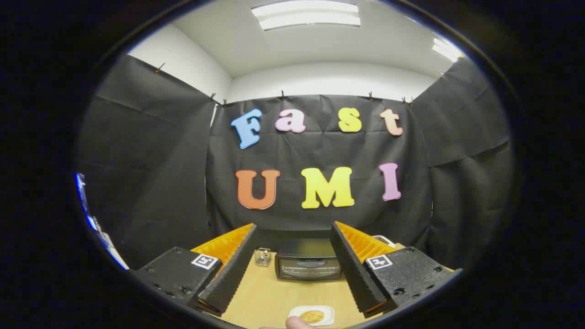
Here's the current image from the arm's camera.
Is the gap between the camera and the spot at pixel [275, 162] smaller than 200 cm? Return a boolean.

True

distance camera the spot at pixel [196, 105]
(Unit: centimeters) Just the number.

83.7

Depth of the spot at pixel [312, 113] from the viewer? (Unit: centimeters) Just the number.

111.3

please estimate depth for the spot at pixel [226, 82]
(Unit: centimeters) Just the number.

177.8

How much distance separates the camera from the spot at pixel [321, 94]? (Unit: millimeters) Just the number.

1201

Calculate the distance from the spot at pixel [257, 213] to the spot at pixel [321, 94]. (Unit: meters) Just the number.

1.268

